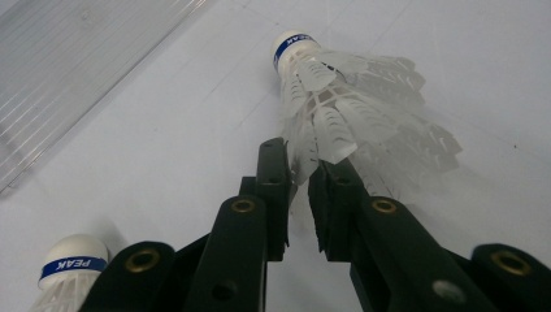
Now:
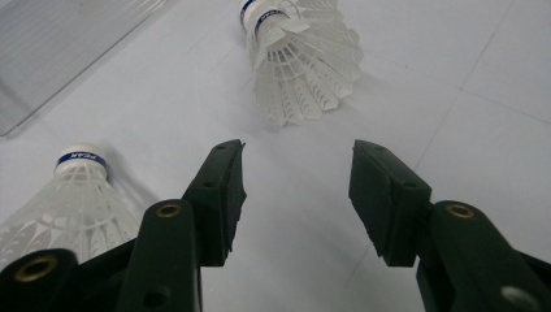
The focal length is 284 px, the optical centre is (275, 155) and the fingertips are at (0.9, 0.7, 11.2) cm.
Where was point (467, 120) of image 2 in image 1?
out of view
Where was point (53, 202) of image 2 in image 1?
out of view
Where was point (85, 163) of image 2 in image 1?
[76, 273]
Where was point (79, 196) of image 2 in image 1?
out of view
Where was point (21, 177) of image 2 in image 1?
[11, 255]
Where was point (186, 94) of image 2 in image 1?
[205, 159]
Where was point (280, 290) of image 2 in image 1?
out of view
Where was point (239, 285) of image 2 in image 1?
out of view
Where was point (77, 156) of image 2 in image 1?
[65, 266]
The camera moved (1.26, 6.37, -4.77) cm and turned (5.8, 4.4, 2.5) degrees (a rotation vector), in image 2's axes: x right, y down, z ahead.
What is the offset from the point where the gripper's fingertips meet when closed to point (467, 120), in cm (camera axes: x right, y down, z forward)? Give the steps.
In image 1: out of view, so can't triangulate
Estimated depth ≈ 16.3 cm
Right of the camera ≈ 11.2 cm
Down from the camera ≈ -2.1 cm
From the fingertips = (right, down, depth) − fingertips = (11.2, -2.1, 16.3) − (0.9, 0.7, 11.2) = (10.3, -2.8, 5.1) cm
Between the fingers? no
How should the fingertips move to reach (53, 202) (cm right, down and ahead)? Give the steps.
In image 1: out of view, so can't triangulate
Estimated depth ≈ 12.0 cm
Right of the camera = (x − centre x) × depth / focal length = (53 − 275) × 12.0 / 284 = -9.4 cm
Down from the camera = (y − centre y) × depth / focal length = (202 − 155) × 12.0 / 284 = 2.0 cm
From the fingertips = (right, down, depth) − fingertips = (-9.4, 2.0, 12.0) − (0.9, 0.7, 11.2) = (-10.3, 1.3, 0.8) cm
Between the fingers? no
